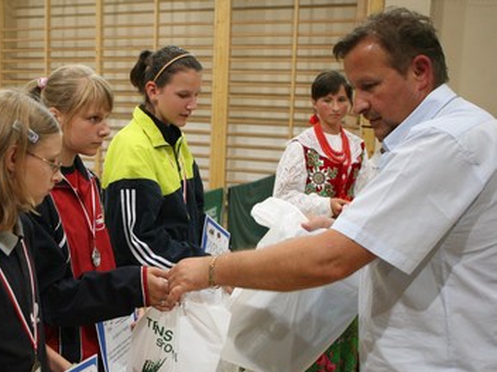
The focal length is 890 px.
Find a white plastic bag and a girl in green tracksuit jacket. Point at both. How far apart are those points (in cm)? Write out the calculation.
White plastic bag: at (288, 313), depth ≈ 255.9 cm
Girl in green tracksuit jacket: at (156, 165), depth ≈ 292.9 cm
Offset across the image ≈ 59.0 cm
Depth offset = 292.9 - 255.9 = 37.0 cm
Distance = √(offset across the image² + depth offset²) = √(59.0² + 37.0²) = 69.6 cm
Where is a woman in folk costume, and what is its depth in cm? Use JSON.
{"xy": [325, 195], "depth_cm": 386.5}
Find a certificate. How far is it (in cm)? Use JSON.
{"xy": [115, 351], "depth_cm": 268.6}
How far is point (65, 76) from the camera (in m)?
2.65
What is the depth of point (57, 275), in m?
2.48
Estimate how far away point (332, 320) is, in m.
2.57
